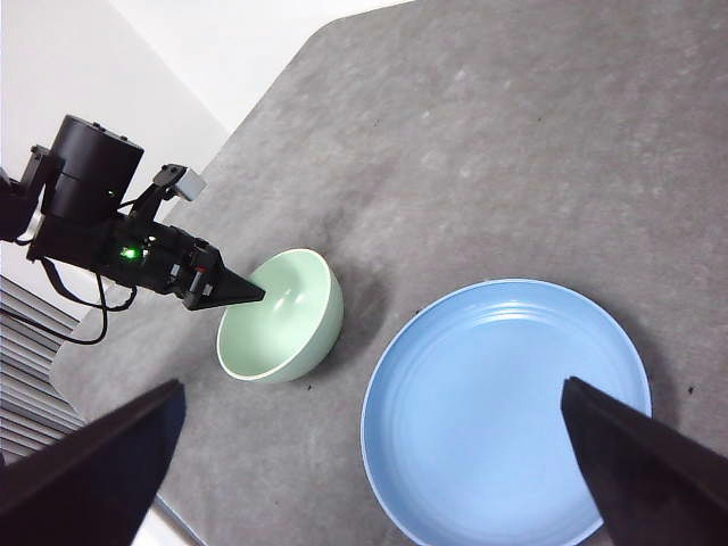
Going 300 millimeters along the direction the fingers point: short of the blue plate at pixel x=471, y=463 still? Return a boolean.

False

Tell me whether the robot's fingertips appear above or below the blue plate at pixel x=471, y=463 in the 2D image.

Above

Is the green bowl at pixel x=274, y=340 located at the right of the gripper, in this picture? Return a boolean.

False

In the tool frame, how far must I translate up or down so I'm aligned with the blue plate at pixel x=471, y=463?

Down 17.7 centimeters

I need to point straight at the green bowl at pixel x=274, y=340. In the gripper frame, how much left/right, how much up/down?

Left 10.0 centimeters / down 18.1 centimeters

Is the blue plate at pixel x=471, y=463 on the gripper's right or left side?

Right

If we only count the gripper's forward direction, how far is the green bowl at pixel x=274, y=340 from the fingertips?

35.4 centimeters

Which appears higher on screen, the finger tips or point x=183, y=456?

The finger tips

